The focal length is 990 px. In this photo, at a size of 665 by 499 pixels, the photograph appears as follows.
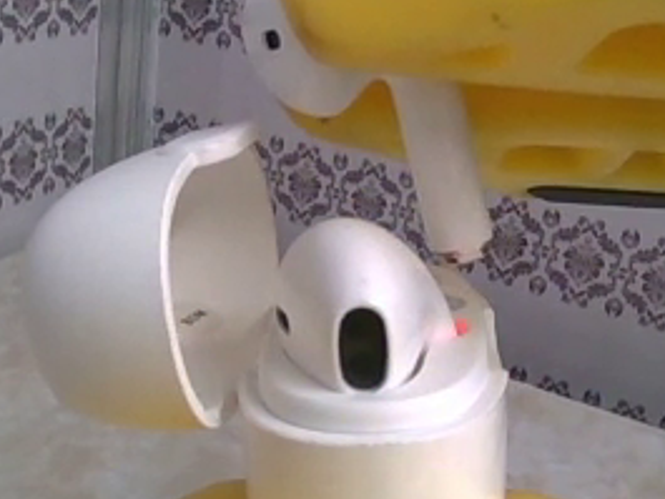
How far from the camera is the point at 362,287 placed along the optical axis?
7.8cm

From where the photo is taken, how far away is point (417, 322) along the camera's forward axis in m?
0.08

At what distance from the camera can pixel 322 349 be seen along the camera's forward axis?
79 mm

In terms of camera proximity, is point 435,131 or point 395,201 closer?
point 435,131

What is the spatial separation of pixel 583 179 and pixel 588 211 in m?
0.63

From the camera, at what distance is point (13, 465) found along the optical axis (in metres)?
0.55

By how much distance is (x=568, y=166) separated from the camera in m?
0.10

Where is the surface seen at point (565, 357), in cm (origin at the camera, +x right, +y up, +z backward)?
(18.0, -8.3, -76.2)

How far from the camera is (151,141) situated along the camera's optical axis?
88.4cm

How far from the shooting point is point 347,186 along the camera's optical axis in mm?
809

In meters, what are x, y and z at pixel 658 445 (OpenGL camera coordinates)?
(0.213, -0.128, -0.644)

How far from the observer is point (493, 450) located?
8.2 cm

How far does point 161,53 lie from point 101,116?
7.7 centimetres

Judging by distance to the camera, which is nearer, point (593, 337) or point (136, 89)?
point (593, 337)

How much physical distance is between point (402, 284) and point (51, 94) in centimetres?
77.7

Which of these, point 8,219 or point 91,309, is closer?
point 91,309

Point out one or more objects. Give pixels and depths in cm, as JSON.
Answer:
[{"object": "smooth stemmed earbud", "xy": [437, 164], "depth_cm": 9.2}]
